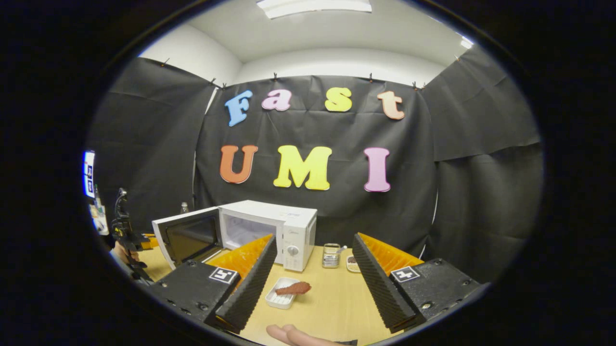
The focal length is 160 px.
the spot at [231, 155] observed depth = 100.6 cm
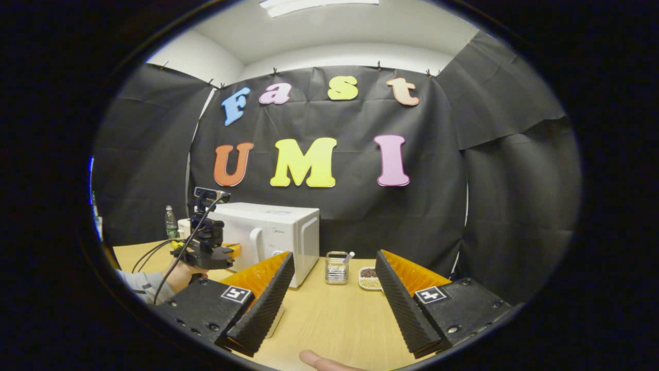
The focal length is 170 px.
the spot at [422, 224] observed depth = 73.3 cm
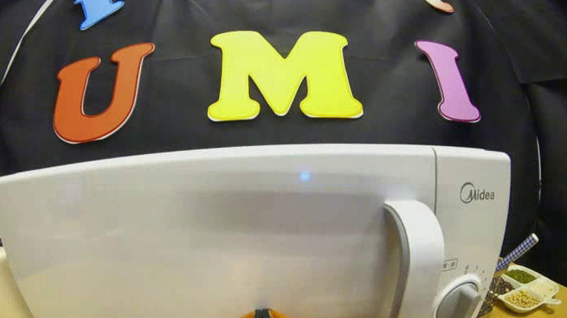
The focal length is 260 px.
the grey dial seen at [458, 301] observed depth = 11.9 cm
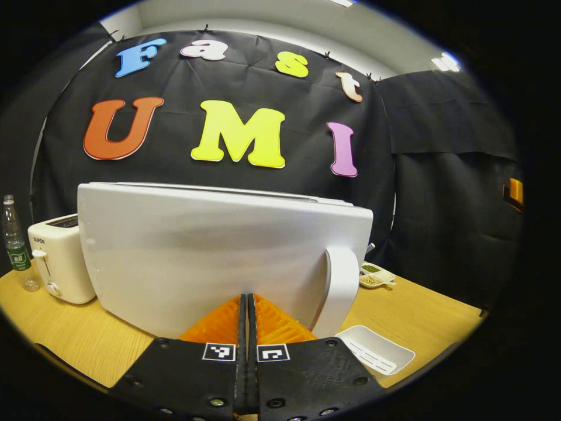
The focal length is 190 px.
the spot at [160, 339] observed depth = 5.4 cm
